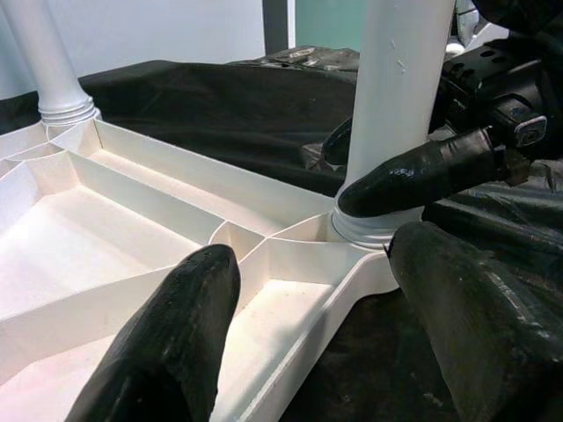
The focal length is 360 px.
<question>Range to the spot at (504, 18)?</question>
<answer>about 15.3 centimetres</answer>
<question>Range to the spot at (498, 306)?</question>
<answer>about 6.2 centimetres</answer>
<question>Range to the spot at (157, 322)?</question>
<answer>about 6.3 centimetres</answer>
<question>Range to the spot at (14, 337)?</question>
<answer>about 14.9 centimetres</answer>
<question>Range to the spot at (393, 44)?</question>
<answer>about 14.0 centimetres</answer>
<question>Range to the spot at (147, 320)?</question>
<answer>about 6.4 centimetres</answer>
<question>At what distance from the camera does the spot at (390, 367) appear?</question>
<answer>about 16.1 centimetres</answer>
